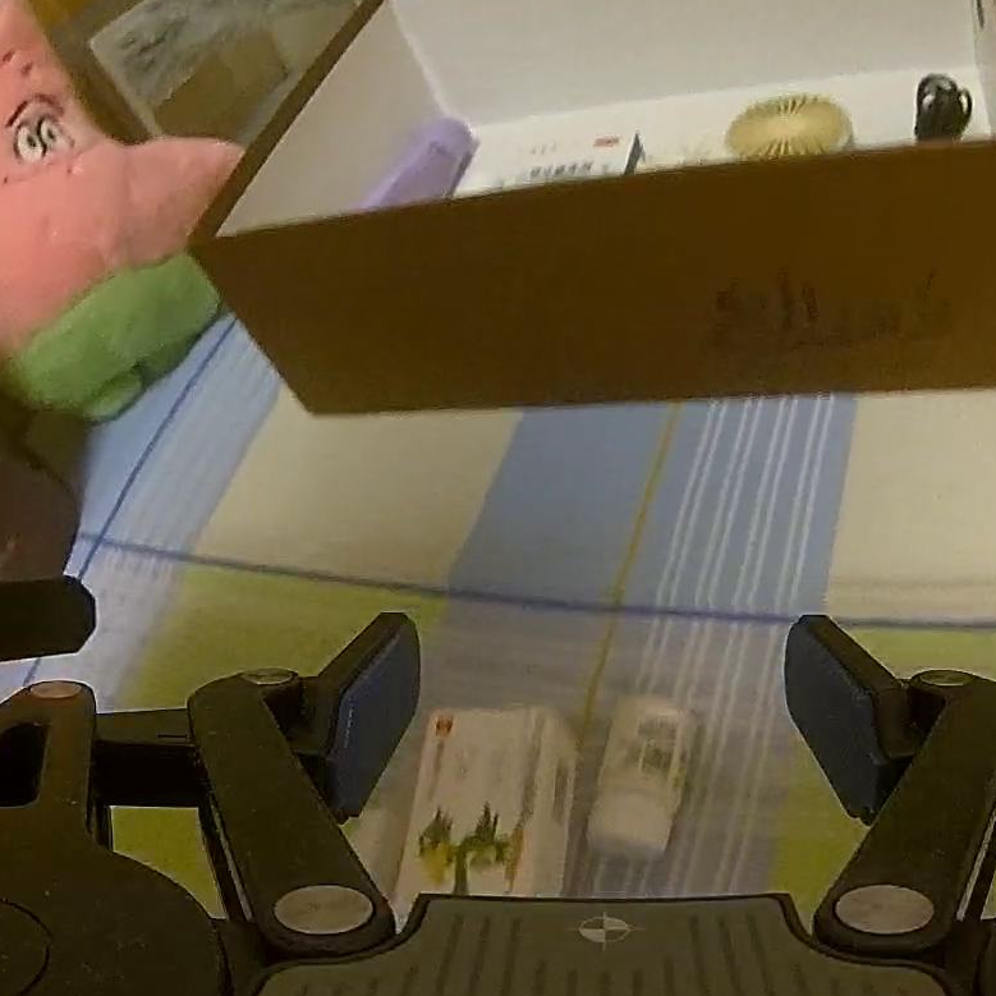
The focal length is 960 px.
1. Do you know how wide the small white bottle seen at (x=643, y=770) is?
I'd say 26 mm.
